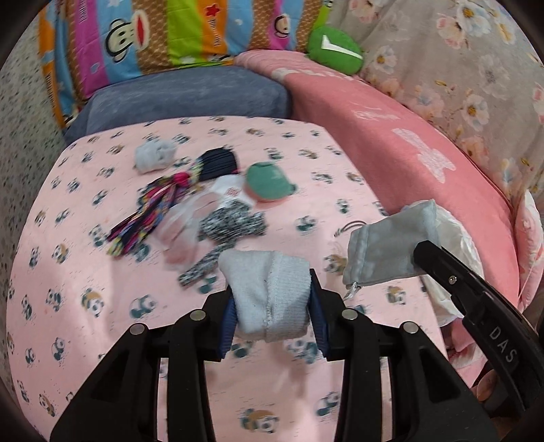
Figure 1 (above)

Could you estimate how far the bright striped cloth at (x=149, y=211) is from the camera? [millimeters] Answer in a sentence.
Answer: Looking through the camera, the bright striped cloth at (x=149, y=211) is about 224 mm away.
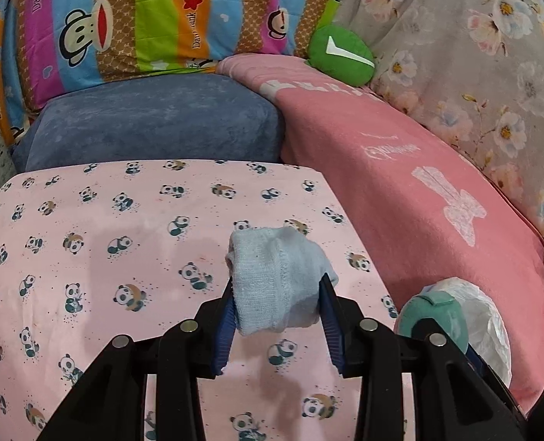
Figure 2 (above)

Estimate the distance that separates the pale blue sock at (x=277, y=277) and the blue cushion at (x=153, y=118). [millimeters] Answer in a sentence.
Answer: The vector from the pale blue sock at (x=277, y=277) to the blue cushion at (x=153, y=118) has a length of 524 mm.
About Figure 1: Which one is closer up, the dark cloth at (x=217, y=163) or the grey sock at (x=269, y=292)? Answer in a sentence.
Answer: Depth-wise, of the dark cloth at (x=217, y=163) and the grey sock at (x=269, y=292), the nearer is the grey sock.
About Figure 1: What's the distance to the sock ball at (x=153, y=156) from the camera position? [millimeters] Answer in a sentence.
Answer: The photo places the sock ball at (x=153, y=156) at a depth of 265 mm.
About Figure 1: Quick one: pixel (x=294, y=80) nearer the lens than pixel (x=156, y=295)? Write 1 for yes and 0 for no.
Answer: 0
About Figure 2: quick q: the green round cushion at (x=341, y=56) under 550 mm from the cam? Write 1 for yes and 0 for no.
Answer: 0
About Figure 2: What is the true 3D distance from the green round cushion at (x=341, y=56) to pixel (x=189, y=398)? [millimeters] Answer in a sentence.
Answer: Measured in 3D, the distance from the green round cushion at (x=341, y=56) to pixel (x=189, y=398) is 1230 mm.
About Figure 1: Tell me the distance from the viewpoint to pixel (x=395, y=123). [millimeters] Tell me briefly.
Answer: Pixel (x=395, y=123) lies at roughly 564 mm from the camera.
